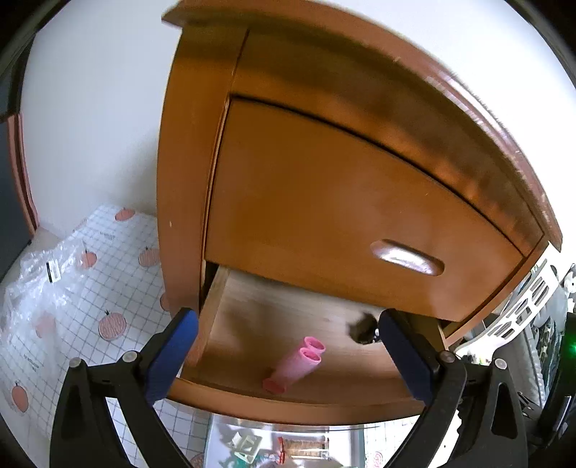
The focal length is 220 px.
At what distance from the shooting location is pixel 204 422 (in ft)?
0.88

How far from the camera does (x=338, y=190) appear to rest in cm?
13.7

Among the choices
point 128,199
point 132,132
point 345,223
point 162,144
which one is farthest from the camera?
point 128,199

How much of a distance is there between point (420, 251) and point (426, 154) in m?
0.08

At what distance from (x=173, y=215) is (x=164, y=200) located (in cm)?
1.4

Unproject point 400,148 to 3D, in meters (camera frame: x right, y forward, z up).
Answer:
(0.071, 0.115, 0.061)

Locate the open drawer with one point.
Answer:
[299,407]

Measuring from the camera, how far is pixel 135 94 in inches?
14.12

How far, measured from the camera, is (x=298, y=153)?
12.4 centimetres

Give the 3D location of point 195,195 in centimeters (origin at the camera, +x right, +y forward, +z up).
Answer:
(-6.3, 14.0, 3.5)

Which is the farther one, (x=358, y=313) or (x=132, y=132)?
(x=132, y=132)

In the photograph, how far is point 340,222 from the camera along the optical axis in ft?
0.50

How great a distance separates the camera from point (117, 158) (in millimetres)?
459

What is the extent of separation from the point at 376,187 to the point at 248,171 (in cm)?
8.4

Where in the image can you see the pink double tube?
(295,365)

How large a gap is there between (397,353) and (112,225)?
0.69 metres

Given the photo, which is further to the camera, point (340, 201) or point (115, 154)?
point (115, 154)

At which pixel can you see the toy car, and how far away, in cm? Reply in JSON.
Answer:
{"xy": [362, 328], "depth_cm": 32.4}

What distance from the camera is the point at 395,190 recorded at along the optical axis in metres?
0.13

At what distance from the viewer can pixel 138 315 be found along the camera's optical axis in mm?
362
